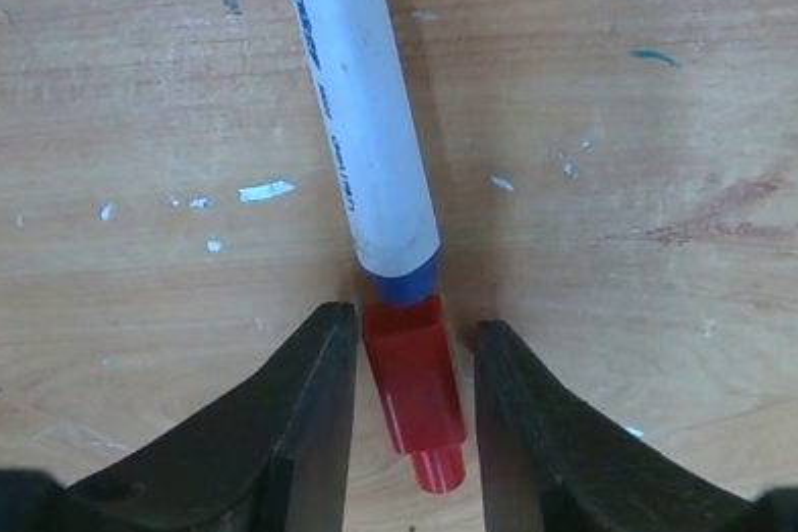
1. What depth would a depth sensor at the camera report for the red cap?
14.0 cm
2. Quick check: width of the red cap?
1.2 cm
